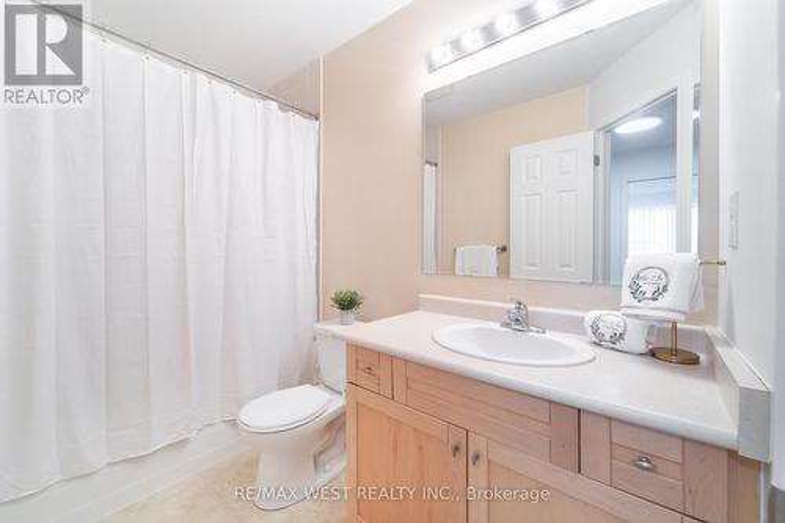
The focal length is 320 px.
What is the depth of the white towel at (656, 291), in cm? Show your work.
Opposite edges: (621, 287), (702, 287)
Physical span ≈ 21.7 cm
Span in pixels = 702 - 621 = 81 px
Distance from the camera = focal length * physical span / span in pixels = 320 * 21.7 / 81 = 85.7 cm
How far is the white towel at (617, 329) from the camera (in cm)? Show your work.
Opposite edges: (583, 322), (650, 339)
Physical span ≈ 20.6 cm
Span in pixels = sqrt((650 - 583)^2 + (339 - 322)^2) = 69 px
Distance from the camera = focal length * physical span / span in pixels = 320 * 20.6 / 69 = 95.5 cm
